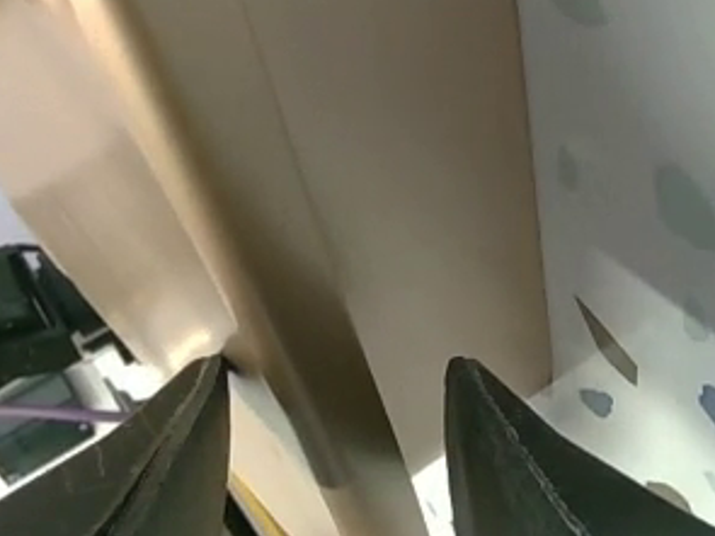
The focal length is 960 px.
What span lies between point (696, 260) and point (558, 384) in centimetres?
6.8

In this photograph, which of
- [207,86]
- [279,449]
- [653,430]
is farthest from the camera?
[653,430]

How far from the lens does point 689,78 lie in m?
0.121

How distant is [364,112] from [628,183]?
4.1 centimetres

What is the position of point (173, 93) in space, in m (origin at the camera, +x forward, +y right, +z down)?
(0.097, -0.019, -0.018)

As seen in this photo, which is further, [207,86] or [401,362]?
[401,362]

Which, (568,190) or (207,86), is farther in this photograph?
(568,190)

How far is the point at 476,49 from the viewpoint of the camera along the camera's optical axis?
14.3cm

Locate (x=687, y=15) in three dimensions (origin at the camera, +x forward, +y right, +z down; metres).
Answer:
(0.115, 0.040, -0.030)

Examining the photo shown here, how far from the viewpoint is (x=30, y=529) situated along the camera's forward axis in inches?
3.15

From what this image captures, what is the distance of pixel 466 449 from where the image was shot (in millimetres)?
122

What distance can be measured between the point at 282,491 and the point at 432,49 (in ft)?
0.271

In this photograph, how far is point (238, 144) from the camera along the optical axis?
0.103m

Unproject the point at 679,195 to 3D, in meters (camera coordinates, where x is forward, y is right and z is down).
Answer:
(0.134, 0.045, -0.010)

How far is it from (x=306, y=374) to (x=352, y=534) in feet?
0.117

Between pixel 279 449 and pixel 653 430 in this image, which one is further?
pixel 653 430

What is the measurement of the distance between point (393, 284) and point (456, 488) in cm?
3.7

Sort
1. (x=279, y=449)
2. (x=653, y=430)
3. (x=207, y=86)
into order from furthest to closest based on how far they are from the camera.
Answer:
(x=653, y=430) → (x=279, y=449) → (x=207, y=86)

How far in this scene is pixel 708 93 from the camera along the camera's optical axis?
11.9 cm

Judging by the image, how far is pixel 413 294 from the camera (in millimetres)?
159

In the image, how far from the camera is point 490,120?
0.152 m

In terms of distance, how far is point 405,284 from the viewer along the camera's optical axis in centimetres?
15.6

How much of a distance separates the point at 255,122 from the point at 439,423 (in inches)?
3.63
